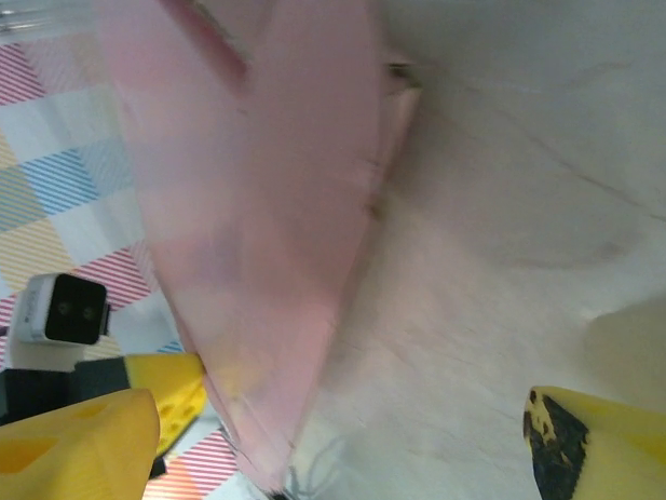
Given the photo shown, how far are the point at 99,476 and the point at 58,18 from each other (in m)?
0.40

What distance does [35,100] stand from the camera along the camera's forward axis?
65.0cm

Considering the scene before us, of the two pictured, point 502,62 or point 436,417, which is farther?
point 436,417

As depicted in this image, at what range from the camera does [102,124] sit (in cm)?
39.3

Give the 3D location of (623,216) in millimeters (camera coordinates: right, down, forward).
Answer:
(50, -6, 73)

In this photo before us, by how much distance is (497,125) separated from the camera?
0.08 m

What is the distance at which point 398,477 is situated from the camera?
20.2 cm

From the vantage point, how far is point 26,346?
249 mm

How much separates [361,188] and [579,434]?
0.259 feet

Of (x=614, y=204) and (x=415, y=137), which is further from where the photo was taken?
(x=415, y=137)

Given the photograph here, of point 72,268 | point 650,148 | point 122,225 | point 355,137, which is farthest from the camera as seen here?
point 72,268

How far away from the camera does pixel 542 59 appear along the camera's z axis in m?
0.07

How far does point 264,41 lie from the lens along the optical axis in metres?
0.13

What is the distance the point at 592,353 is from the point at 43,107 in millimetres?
797

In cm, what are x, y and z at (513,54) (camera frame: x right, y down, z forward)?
(3.2, -3.5, 7.6)

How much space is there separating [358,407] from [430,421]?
0.05 metres

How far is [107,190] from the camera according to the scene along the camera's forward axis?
543 millimetres

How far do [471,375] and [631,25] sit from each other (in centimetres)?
9.5

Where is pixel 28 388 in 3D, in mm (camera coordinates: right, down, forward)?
(-158, 72, 218)

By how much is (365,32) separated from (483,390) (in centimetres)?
10.2

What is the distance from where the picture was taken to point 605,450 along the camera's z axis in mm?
67

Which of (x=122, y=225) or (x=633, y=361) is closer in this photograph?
(x=633, y=361)

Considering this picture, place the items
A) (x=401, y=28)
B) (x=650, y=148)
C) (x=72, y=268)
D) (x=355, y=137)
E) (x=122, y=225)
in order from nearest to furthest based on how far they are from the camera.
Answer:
1. (x=650, y=148)
2. (x=401, y=28)
3. (x=355, y=137)
4. (x=122, y=225)
5. (x=72, y=268)
